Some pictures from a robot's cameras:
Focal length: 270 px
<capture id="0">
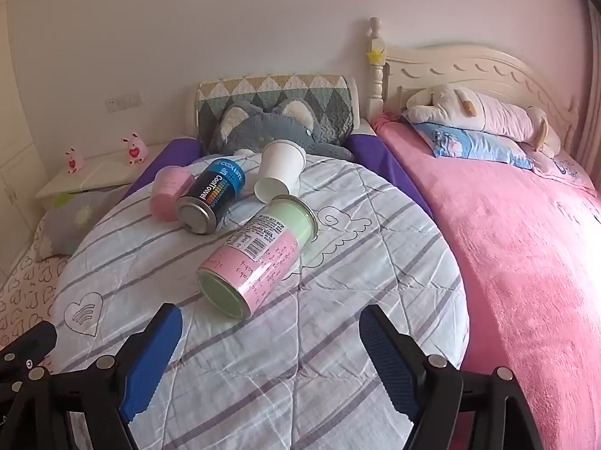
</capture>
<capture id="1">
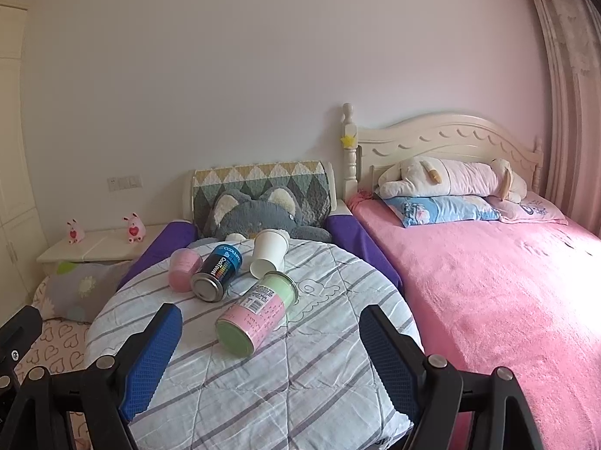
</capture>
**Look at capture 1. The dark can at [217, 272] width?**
59 mm

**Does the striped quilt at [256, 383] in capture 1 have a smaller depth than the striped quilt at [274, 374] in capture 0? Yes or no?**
no

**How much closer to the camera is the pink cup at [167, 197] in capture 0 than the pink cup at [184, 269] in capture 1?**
121 mm

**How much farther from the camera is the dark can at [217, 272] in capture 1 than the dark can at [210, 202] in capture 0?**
119 mm

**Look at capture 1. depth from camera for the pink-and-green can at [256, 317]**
339 mm

